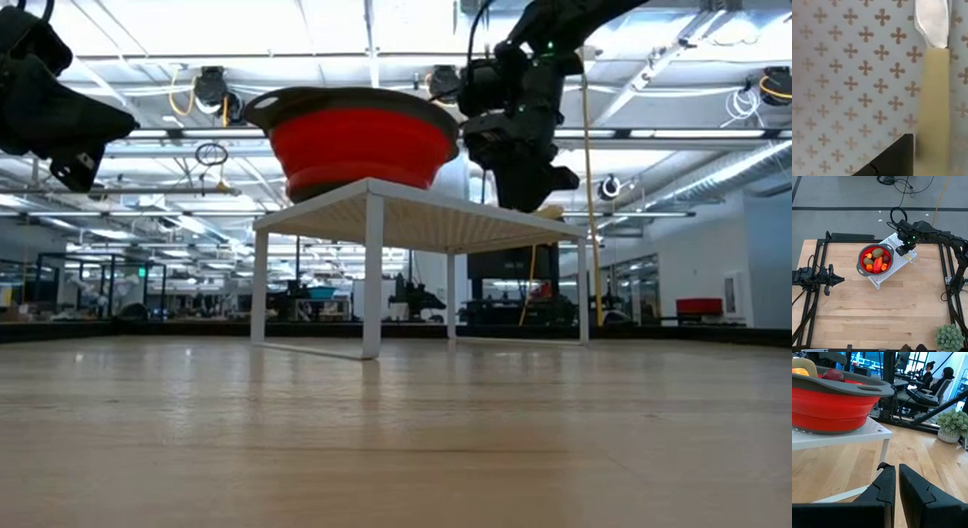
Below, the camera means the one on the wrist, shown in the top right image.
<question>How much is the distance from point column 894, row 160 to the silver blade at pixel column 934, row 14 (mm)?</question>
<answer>~62 mm</answer>
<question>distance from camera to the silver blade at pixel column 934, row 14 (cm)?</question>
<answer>~10.0 cm</answer>
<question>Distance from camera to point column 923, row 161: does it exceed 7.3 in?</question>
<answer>no</answer>
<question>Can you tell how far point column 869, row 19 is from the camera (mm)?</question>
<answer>~115 mm</answer>
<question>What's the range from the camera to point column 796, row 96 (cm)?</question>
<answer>~13.5 cm</answer>
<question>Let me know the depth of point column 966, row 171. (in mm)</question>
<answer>~108 mm</answer>
